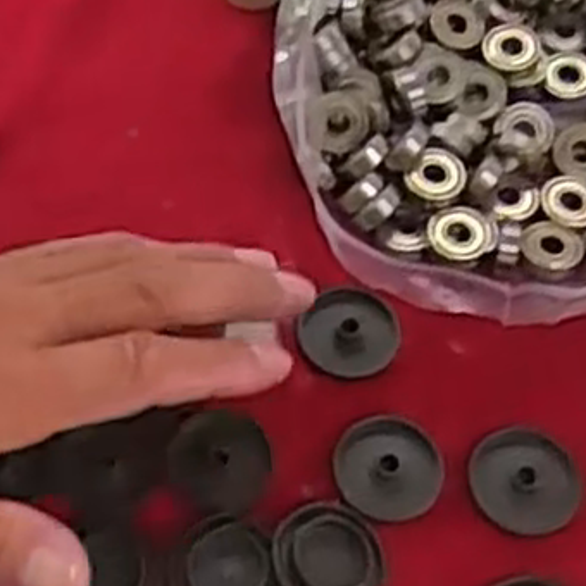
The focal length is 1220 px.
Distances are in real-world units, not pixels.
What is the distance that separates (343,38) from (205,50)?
0.060 m

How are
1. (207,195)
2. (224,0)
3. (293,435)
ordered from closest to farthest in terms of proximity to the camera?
1. (293,435)
2. (207,195)
3. (224,0)

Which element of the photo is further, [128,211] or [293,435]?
[128,211]

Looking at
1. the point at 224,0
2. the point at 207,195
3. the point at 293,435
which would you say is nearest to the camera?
the point at 293,435

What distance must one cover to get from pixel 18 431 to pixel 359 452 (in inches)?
4.36

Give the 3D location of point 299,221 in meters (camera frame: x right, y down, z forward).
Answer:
(0.002, -0.025, 0.429)

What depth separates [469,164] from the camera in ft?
1.460

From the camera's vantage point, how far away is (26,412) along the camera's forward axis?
0.337 meters

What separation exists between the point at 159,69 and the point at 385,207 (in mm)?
108

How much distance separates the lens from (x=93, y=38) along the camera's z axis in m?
0.477

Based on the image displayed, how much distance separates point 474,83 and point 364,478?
152 millimetres

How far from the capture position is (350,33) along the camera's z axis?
455mm

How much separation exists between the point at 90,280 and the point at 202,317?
0.035m

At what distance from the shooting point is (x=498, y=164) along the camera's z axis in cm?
44.0

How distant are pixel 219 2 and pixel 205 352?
7.44 inches

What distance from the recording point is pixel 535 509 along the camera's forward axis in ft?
1.269

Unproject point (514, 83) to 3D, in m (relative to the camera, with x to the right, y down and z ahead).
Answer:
(0.082, -0.077, 0.452)

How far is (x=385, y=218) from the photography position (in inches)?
16.94

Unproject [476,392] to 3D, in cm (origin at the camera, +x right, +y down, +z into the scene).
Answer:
(5.9, 3.1, 40.7)

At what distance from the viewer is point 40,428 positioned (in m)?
0.341

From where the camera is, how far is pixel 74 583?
0.328 meters

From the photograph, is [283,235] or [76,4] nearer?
[283,235]

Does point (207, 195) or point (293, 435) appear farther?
point (207, 195)
